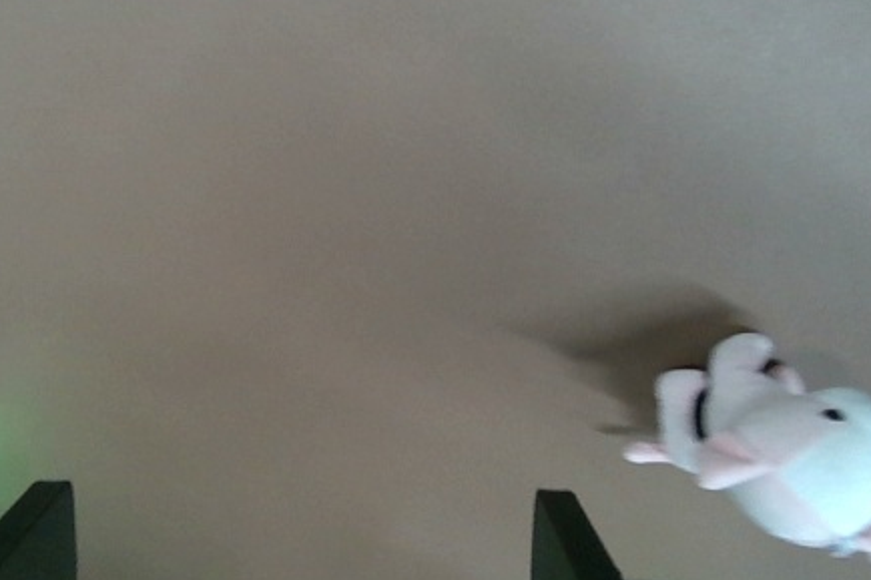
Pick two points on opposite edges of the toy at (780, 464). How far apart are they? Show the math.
Physical span ≈ 10.9 cm
Edges: (752, 519), (819, 391)
Span in the image = sqrt((819 - 752)^2 + (519 - 391)^2) = 144 px
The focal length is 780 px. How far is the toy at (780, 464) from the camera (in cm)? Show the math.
Depth = focal length * physical span / span in the image = 780 * 10.9 / 144 = 59.0 cm
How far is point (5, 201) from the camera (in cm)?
55.3
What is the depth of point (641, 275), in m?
0.572
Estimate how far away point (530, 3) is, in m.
0.480
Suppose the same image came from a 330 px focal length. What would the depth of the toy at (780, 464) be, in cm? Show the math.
Depth = focal length * physical span / span in the image = 330 * 10.9 / 144 = 25.0 cm
